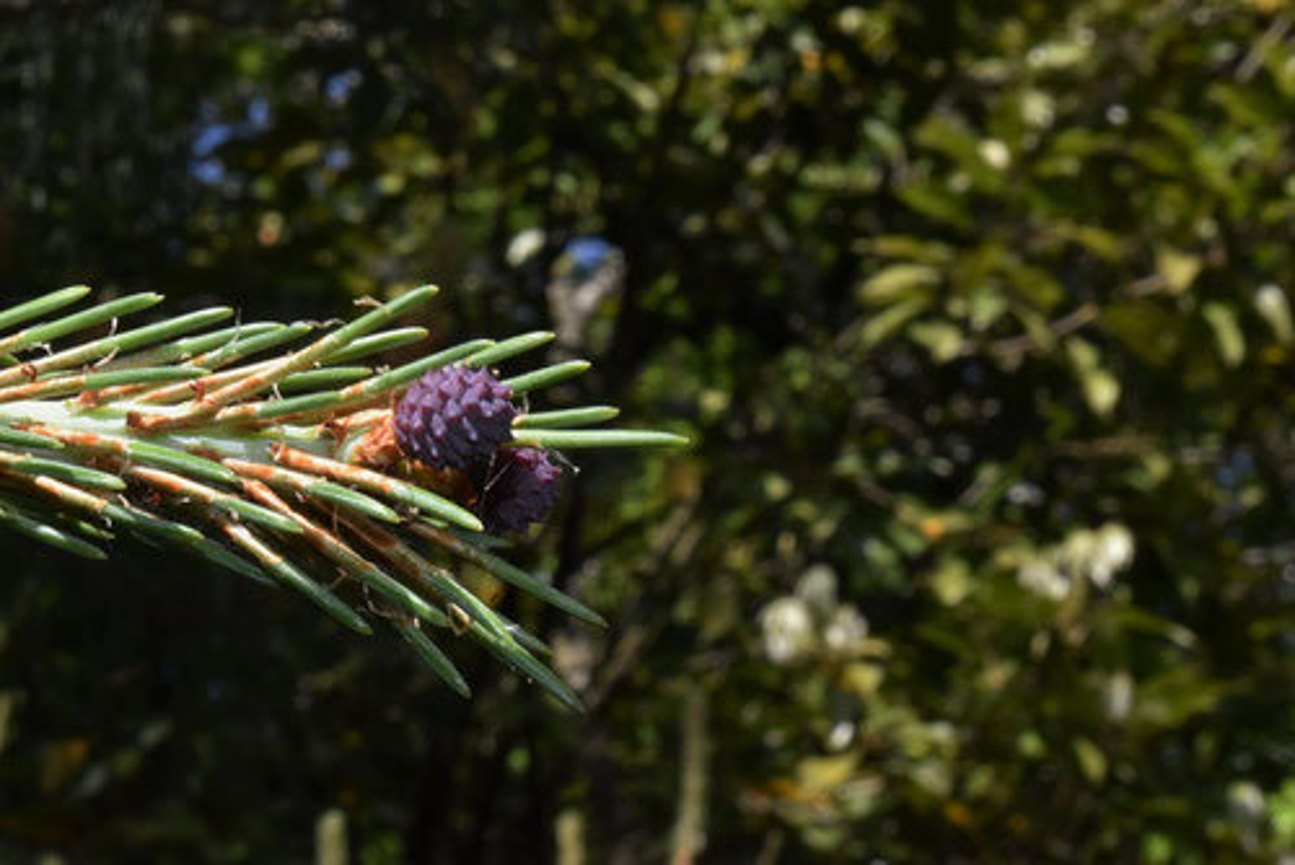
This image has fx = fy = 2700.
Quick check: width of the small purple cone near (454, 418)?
9 mm
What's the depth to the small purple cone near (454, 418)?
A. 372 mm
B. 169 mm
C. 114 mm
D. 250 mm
D
